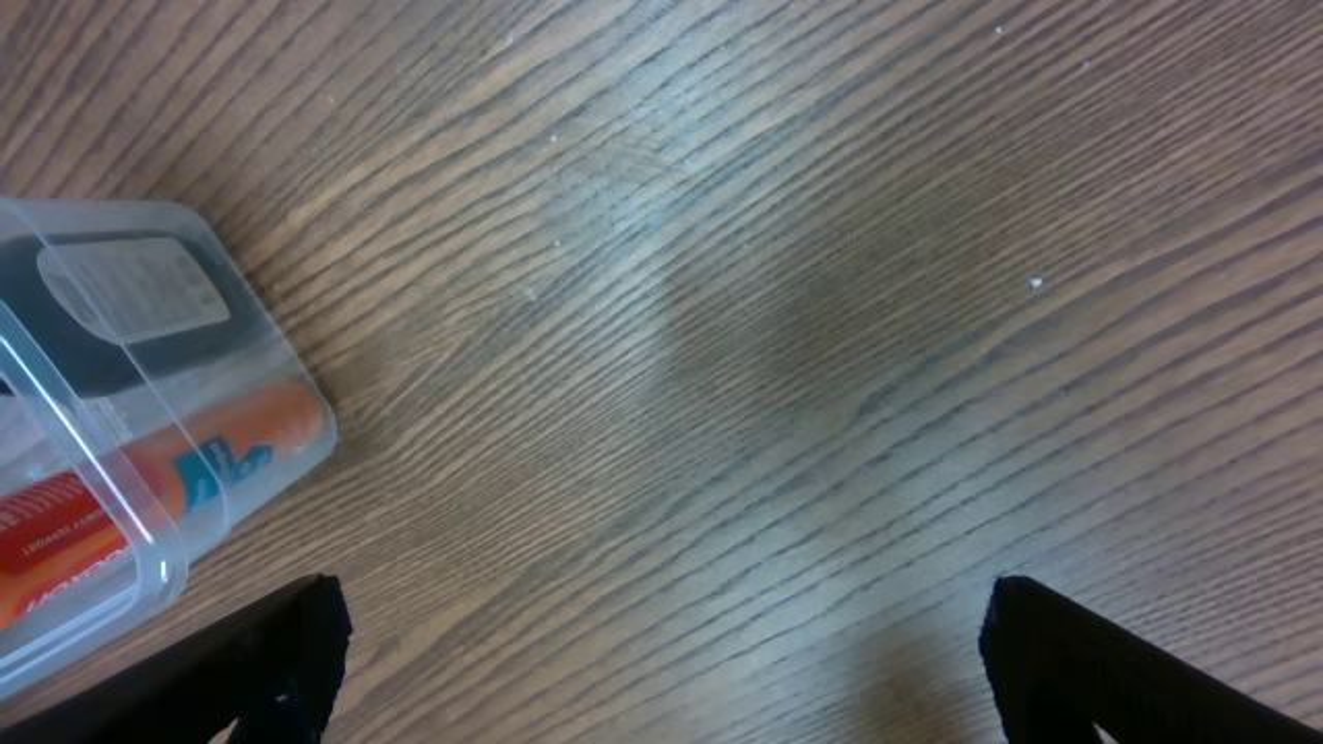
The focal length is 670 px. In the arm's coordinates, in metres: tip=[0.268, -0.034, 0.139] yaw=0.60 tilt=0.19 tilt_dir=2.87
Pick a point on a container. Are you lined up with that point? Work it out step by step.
Container: at (168, 420)
Going straight down, the gripper lands at: (710, 350)
Offset right in the image ≈ -0.160 m
Offset up in the image ≈ -0.011 m
Image right, in the arm's axes = (cos(yaw), sin(yaw)) = (cos(0.60), sin(0.60)) = (0.825, 0.565)
Image up, in the arm's axes = (-sin(yaw), cos(yaw)) = (-0.565, 0.825)
Move = offset right · image right + offset up · image up = -0.160 · (0.825, 0.565) + (-0.011) · (-0.565, 0.825) = (-0.126, -0.099) m
New position = tip + move = (0.268, -0.034) + (-0.126, -0.099) = (0.142, -0.133) m
Length of the move = √((-0.126)² + (-0.099)²) = 0.160 m
Lined up (within 0.02 m)? 0.160 ≥ 0.02, so no
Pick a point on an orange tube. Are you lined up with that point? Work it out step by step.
Orange tube: at (63, 540)
Going straight down, the gripper lands at: (710, 350)
Offset right in the image ≈ -0.162 m
Offset up in the image ≈ -0.031 m
Image right, in the arm's axes = (cos(yaw), sin(yaw)) = (cos(0.60), sin(0.60)) = (0.825, 0.565)
Image up, in the arm's axes = (-sin(yaw), cos(yaw)) = (-0.565, 0.825)
Move = offset right · image right + offset up · image up = -0.162 · (0.825, 0.565) + (-0.031) · (-0.565, 0.825) = (-0.116, -0.117) m
New position = tip + move = (0.268, -0.034) + (-0.116, -0.117) = (0.152, -0.151) m
Length of the move = √((-0.116)² + (-0.117)²) = 0.165 m
Lined up (within 0.02 m)? 0.165 ≥ 0.02, so no
